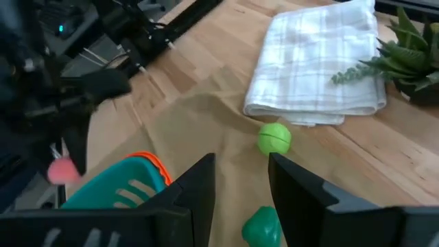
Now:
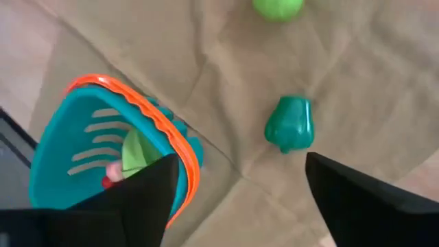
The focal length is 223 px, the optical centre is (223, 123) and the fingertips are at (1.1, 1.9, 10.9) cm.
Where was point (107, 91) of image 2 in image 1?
[150, 163]
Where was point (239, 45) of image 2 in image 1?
[243, 167]
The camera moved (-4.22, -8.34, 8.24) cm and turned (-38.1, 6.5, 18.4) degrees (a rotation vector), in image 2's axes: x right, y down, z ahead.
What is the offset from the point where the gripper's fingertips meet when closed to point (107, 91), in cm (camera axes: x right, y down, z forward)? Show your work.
Same point in image 1: (150, 163)
Lens distortion: small
Without the rotation = (150, 163) rotated by (38.1, -6.5, -18.4) degrees = (106, 36)
Disparity in y = 36 - 91 = -55 px
Pixels from centre = 36 - 123 = -87 px
Depth = (focal length * move down - pixels from centre * move ahead) / disparity = (223 * (-8.34) - (-87) * 8.24) / (-55) = (-1859.82 - (-716.88)) / (-55) = -1142.94 / (-55) = 20.8 cm
Right of the camera = (x - centre x) * depth / focal length = (107 - 223) * 20.8 / 223 = -10.8 cm
Down from the camera = (y - centre y) * depth / focal length = (91 - 123) * 20.8 / 223 = -3.0 cm
Offset = (right, down, depth) - fingertips = (-10.8, -3.0, 20.8) - (1.1, 1.9, 10.9) = (-11.9, -4.9, 9.9) cm
Is that point where the fingertips would close? no
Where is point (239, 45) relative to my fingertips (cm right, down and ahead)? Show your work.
Same point in image 1: (243, 167)
Lens distortion: small
Without the rotation = (243, 167) rotated by (38.1, -6.5, -18.4) degrees = (206, 7)
Disparity in y = 7 - 45 = -38 px
Pixels from centre = 7 - 123 = -116 px
Depth = (focal length * move down - pixels from centre * move ahead) / disparity = (223 * (-8.34) - (-116) * 8.24) / (-38) = (-1859.82 - (-955.84)) / (-38) = -903.98 / (-38) = 23.8 cm
Right of the camera = (x - centre x) * depth / focal length = (239 - 223) * 23.8 / 223 = 1.7 cm
Down from the camera = (y - centre y) * depth / focal length = (45 - 123) * 23.8 / 223 = -8.3 cm
Offset = (right, down, depth) - fingertips = (1.7, -8.3, 23.8) - (1.1, 1.9, 10.9) = (0.6, -10.2, 12.9) cm
Is that point where the fingertips would close? no
